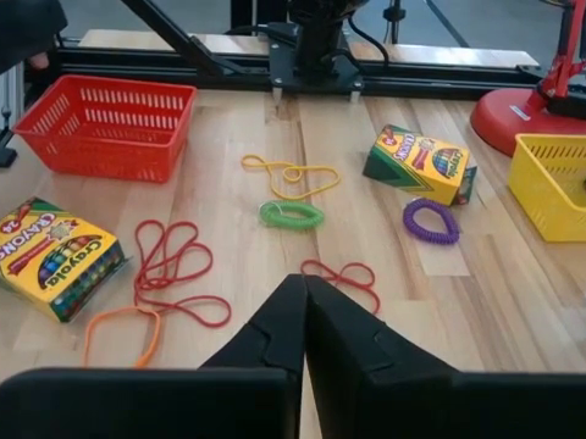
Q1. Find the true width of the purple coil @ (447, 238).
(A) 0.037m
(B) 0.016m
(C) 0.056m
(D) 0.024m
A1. C

